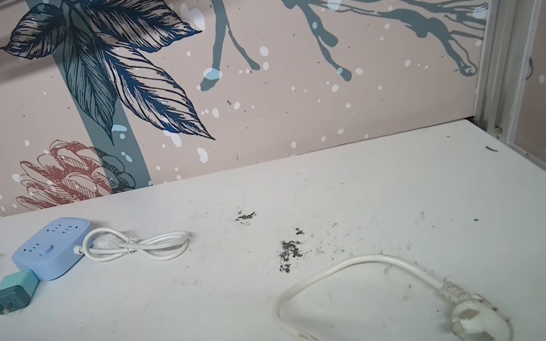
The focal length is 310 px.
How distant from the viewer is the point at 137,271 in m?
0.359

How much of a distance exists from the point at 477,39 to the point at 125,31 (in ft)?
1.707

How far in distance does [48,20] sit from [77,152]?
21.2 cm

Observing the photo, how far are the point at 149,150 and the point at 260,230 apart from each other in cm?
28.9

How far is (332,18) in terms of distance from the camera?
49.5 cm

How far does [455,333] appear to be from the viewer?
9.63 inches

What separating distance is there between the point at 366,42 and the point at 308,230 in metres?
0.294

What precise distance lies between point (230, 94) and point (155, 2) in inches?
6.72

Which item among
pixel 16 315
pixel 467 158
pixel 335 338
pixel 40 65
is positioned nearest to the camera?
pixel 335 338

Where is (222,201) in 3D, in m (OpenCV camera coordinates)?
(-0.078, 0.045, 0.461)

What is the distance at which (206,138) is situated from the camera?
1.817 feet

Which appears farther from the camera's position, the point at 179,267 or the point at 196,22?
the point at 196,22

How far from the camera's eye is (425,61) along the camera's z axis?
0.530 metres

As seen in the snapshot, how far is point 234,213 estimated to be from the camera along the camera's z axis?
42.9 cm

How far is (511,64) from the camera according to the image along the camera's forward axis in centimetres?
50.9

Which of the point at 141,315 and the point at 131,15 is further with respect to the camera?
the point at 131,15

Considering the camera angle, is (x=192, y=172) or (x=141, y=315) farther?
(x=192, y=172)

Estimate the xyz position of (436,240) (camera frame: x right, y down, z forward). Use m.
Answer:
(0.155, 0.067, 0.334)

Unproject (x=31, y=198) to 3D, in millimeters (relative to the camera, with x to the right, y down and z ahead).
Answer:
(-508, 53, 569)

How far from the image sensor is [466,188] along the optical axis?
395 mm

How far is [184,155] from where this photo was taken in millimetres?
563

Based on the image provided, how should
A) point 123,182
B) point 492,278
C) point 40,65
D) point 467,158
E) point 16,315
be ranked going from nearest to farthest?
point 492,278, point 16,315, point 467,158, point 40,65, point 123,182

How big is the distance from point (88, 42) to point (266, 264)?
43.4 cm
